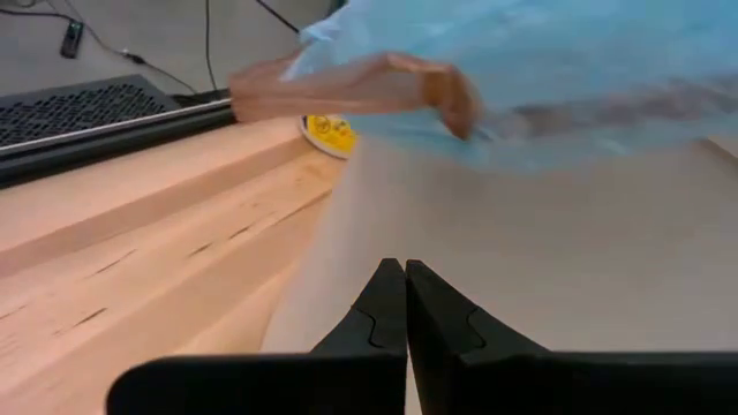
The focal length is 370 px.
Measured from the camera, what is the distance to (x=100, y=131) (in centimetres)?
33.6

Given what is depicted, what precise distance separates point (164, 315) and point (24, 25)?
2.025m

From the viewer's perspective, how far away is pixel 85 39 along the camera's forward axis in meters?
1.672

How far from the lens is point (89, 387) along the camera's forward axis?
22.4cm

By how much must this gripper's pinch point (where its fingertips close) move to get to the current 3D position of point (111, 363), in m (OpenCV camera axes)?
(-0.177, 0.079, 0.128)

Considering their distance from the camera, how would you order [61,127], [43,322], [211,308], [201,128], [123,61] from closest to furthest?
[43,322], [211,308], [201,128], [61,127], [123,61]

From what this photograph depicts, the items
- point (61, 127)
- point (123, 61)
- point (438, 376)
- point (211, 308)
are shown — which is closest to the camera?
point (438, 376)

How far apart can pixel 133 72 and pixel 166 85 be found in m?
0.145

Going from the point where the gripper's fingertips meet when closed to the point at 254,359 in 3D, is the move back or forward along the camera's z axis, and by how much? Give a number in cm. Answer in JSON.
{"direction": "back", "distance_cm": 7.5}

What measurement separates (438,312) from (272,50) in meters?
2.644

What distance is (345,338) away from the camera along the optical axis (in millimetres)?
61

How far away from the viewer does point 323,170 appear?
1.558ft

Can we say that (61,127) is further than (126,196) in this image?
Yes

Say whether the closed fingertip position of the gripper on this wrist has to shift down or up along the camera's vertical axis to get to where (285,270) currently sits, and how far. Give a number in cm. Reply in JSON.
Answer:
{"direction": "down", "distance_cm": 3.6}

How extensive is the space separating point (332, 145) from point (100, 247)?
0.286 meters

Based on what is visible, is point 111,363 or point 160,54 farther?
point 160,54

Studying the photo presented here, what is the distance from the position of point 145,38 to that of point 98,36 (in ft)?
0.684

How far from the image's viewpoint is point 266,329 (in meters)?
0.299

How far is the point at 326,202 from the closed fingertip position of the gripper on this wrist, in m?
0.334

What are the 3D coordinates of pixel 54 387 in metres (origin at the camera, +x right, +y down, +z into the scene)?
(-0.186, 0.104, 0.217)

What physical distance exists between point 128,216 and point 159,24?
2210 mm

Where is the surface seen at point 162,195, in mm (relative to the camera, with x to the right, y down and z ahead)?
(-192, -14, 339)

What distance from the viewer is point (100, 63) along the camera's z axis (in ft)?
5.281

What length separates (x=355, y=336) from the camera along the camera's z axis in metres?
0.062

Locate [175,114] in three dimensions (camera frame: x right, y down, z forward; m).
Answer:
(-0.208, -0.103, 0.394)

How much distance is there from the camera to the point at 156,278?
28.7 cm
